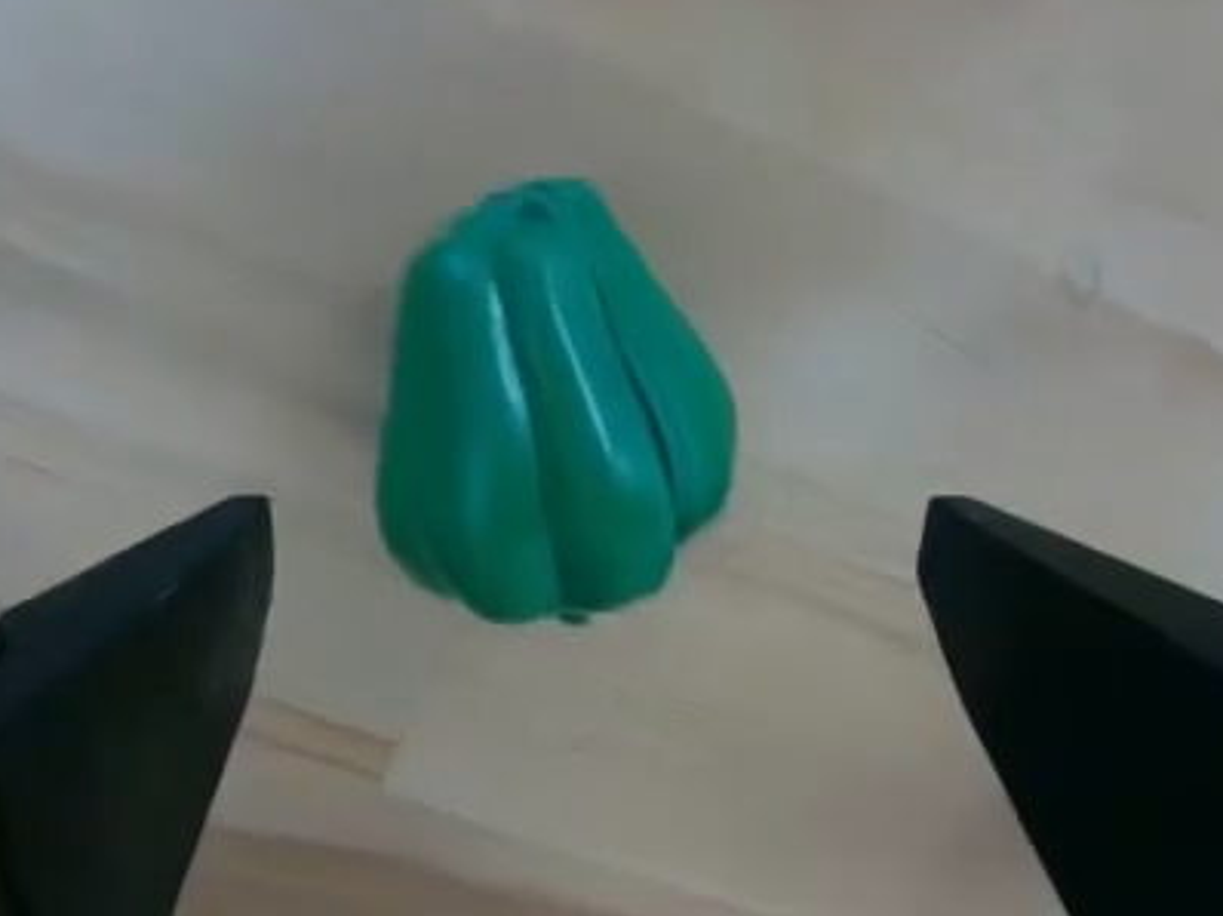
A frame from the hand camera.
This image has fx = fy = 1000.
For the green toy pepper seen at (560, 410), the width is 1.7 in.
